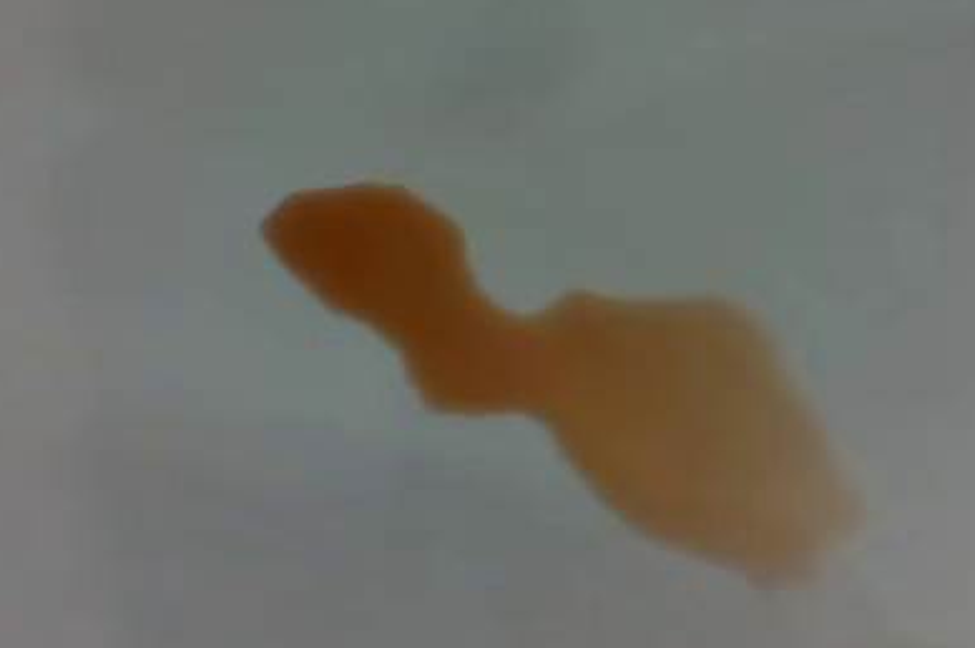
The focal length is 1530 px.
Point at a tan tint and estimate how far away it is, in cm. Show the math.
Position in the image: (669, 403)
Edges: (304, 194), (858, 517)
Apparent span = sqrt((858 - 304)^2 + (517 - 194)^2) = 641 px
Physical span ≈ 12.2 cm
Depth = focal length * physical span / apparent span = 1530 * 12.2 / 641 = 29.1 cm
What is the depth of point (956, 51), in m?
0.338
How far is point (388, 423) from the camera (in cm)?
28.1
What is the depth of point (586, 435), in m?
0.282
